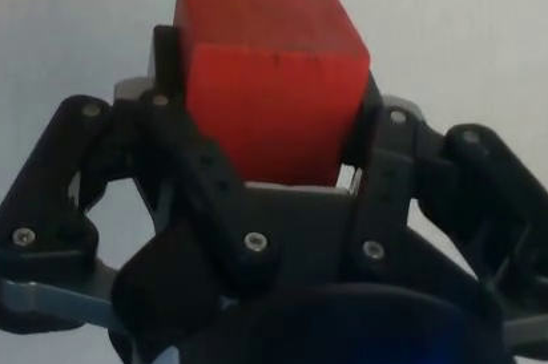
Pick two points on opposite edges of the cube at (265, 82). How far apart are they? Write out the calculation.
True size ≈ 4.2 cm
Edges: (185, 77), (366, 89)
Size in pixels = √((366 − 185)² + (89 − 77)²) = 181 px
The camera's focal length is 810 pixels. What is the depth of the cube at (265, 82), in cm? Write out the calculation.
Distance = focal length × true size ÷ size in pixels = 810 × 4.2 ÷ 181 = 18.8 cm
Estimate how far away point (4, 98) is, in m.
0.465
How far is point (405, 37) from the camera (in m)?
0.480
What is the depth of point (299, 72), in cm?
18.4
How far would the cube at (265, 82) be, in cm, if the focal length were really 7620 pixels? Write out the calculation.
Distance = focal length × true size ÷ size in pixels = 7620 × 4.2 ÷ 181 = 176.8 cm
